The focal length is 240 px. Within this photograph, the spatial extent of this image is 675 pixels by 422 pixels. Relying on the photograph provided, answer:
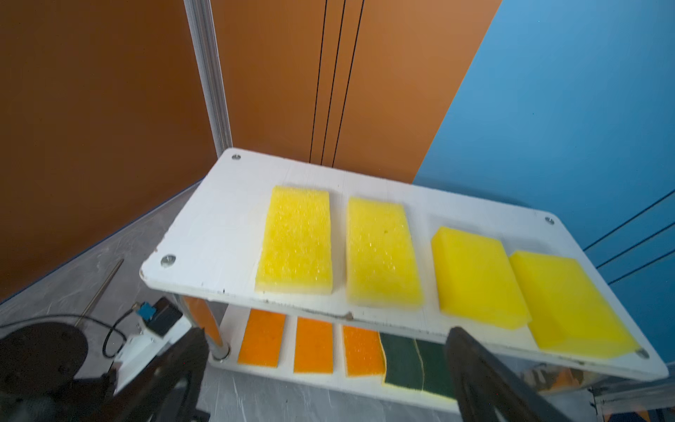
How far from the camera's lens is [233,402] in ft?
1.415

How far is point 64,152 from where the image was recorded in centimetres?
48.2

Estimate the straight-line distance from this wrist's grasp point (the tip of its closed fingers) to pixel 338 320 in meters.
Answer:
0.129

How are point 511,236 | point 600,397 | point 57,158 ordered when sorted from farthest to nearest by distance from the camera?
1. point 600,397
2. point 57,158
3. point 511,236

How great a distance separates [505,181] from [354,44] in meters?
0.368

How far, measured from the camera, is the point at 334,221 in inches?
11.09

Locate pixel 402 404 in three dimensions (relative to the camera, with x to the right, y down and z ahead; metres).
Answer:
(0.142, 0.365, 0.467)

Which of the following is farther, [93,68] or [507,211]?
[93,68]

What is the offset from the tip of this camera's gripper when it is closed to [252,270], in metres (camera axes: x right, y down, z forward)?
(-0.075, 0.006, 0.130)

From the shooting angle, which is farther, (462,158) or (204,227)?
(462,158)

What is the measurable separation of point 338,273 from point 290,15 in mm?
495

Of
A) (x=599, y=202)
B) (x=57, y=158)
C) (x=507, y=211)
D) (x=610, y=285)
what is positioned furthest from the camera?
(x=57, y=158)

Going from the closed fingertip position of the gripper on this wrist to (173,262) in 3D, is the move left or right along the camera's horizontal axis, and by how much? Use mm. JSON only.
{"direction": "left", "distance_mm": 146}

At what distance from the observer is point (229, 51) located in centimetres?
61.3

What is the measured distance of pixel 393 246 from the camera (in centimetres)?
24.2

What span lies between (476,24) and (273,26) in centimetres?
39.3

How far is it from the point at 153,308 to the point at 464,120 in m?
0.538

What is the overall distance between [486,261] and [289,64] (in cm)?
52.9

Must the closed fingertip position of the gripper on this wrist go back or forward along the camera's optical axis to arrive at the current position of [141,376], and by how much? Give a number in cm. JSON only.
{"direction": "back", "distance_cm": 2.5}

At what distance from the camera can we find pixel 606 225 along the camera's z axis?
393 mm

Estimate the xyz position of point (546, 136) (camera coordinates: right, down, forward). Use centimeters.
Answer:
(33.8, -10.3, 37.0)

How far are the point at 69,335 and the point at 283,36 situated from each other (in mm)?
560

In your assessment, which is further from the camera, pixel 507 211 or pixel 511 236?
pixel 507 211

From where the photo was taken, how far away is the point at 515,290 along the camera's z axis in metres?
0.223

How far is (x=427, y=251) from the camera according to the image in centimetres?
27.3

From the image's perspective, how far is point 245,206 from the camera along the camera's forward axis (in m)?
0.277

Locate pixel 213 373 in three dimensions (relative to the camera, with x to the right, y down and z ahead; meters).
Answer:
(-0.225, 0.298, 0.453)
